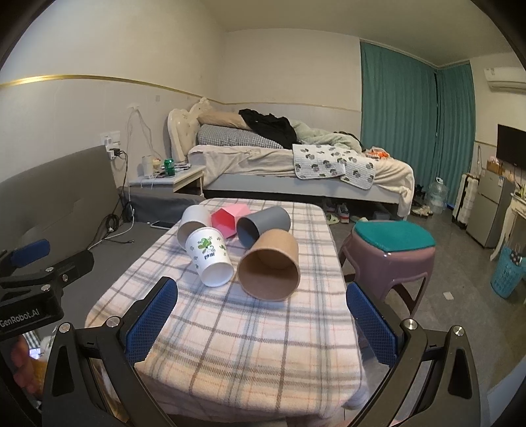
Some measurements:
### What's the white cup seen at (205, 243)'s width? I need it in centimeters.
5.6 centimeters or so.

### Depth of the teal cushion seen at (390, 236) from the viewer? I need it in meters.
It's 0.546 meters away.

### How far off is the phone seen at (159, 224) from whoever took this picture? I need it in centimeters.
About 92.0 centimeters.

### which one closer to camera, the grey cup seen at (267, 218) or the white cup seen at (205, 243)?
It looks like the white cup is nearer.

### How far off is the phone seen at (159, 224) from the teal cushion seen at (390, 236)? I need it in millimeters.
It's about 985 millimeters.

